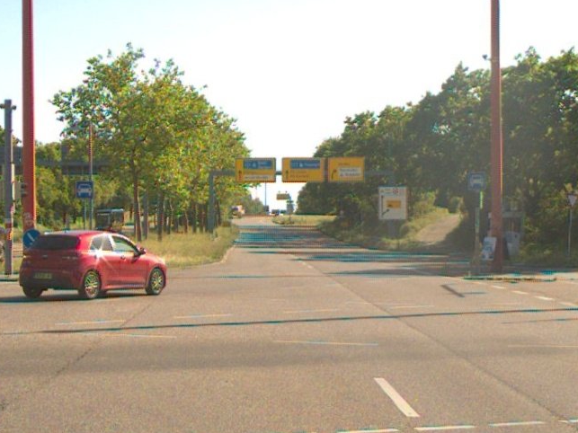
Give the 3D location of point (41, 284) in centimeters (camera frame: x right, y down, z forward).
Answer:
(-528, 138, 3084)

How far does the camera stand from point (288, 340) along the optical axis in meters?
20.2

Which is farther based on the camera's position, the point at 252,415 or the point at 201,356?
the point at 201,356

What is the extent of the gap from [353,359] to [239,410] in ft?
16.6

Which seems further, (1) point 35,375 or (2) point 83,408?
(1) point 35,375

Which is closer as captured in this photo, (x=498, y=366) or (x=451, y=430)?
(x=451, y=430)

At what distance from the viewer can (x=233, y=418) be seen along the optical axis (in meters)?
12.1

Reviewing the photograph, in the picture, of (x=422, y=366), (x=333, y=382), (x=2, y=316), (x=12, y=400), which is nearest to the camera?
(x=12, y=400)

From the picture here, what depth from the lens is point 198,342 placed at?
19680 mm

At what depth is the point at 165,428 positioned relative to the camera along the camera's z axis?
37.8ft

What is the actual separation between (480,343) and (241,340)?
3288mm

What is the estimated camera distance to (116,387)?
14082 millimetres

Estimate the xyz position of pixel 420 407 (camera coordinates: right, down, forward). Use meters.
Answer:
(1.17, 1.62, 12.96)

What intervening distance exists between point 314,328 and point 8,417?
35.4 feet

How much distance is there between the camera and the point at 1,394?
44.1 feet

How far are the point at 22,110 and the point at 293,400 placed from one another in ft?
117

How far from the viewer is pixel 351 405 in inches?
515

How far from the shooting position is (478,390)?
14.4 m

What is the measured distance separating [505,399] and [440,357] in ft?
14.3

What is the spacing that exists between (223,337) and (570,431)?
380 inches

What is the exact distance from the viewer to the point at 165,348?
61.4 ft

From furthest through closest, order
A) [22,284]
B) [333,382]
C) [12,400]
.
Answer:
[22,284]
[333,382]
[12,400]

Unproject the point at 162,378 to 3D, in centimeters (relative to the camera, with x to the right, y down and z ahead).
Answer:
(-132, 161, 1506)
